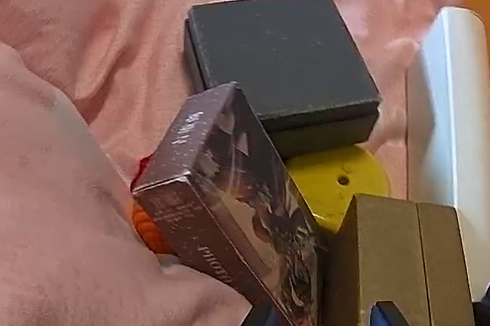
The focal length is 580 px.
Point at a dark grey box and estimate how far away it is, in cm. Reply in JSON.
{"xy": [282, 59], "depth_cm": 25.2}
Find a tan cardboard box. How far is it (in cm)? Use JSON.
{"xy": [400, 267], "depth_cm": 20.5}
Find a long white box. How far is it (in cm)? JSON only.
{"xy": [454, 121], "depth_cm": 25.4}
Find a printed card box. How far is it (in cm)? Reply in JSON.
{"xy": [236, 205], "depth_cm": 19.3}
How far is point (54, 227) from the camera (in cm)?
13.0
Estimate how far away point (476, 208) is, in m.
0.235
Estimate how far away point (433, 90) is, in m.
0.277
